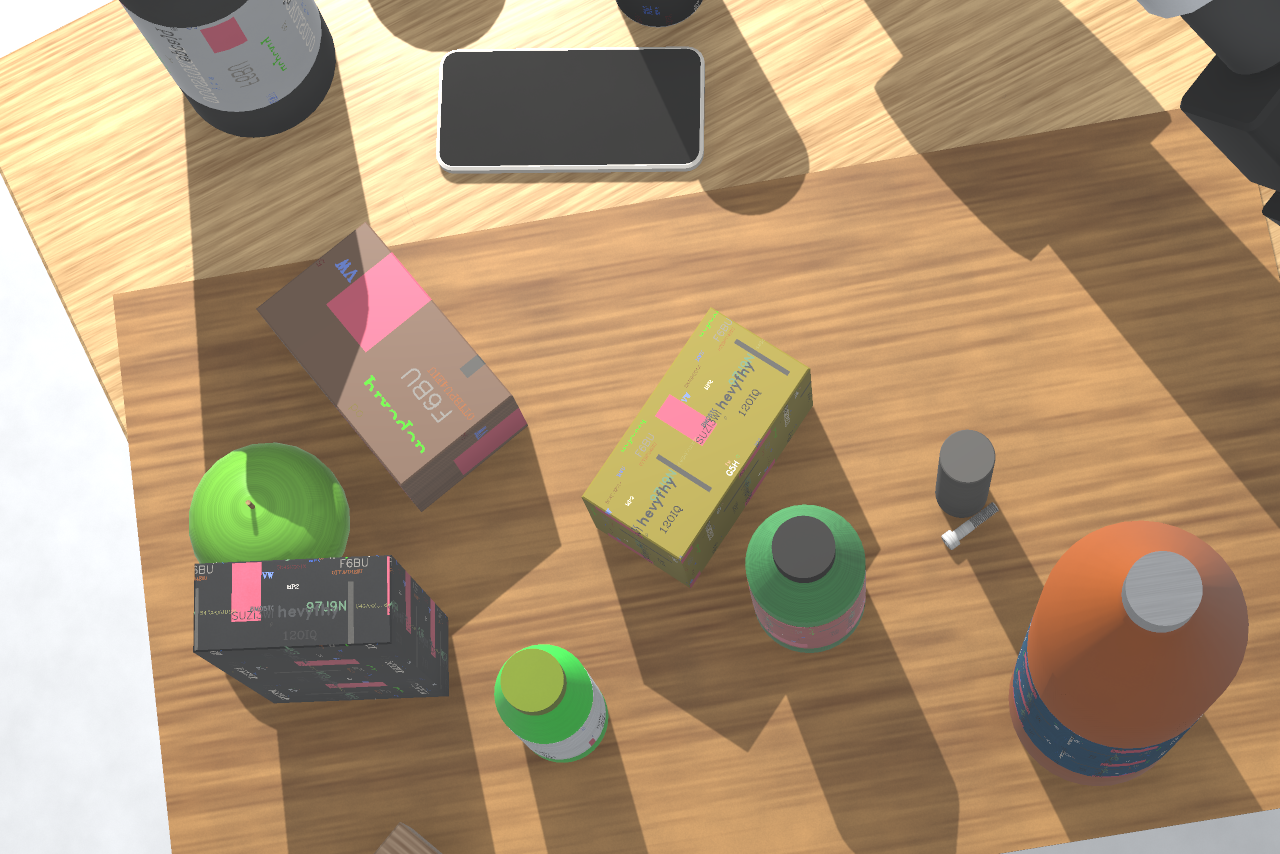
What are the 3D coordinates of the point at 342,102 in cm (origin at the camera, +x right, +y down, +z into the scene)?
(-16.5, -18.1, 143.2)

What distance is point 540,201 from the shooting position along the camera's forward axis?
4.618 ft

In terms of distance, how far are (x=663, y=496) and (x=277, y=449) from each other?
202 mm

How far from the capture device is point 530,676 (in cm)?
121.0

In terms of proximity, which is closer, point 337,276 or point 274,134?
point 337,276

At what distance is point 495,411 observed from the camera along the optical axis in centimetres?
131.5

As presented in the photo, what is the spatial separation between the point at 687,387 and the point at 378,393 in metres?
0.160

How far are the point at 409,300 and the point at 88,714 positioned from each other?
963 mm

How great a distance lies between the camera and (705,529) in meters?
1.285

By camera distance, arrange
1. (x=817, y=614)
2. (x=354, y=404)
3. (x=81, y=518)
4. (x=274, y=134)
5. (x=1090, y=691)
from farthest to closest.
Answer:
(x=81, y=518)
(x=274, y=134)
(x=354, y=404)
(x=817, y=614)
(x=1090, y=691)

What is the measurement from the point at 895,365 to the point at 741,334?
0.109 meters

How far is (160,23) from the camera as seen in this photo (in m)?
1.280

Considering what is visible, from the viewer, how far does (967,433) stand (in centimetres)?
127.0

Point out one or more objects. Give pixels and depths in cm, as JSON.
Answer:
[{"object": "bottle", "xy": [1126, 651], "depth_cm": 104.6}]

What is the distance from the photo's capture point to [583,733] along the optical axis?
4.171 ft

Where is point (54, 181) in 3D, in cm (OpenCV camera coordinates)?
(-32.6, -13.7, 143.5)

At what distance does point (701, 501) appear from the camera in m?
1.279

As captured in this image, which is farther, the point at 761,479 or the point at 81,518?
the point at 81,518
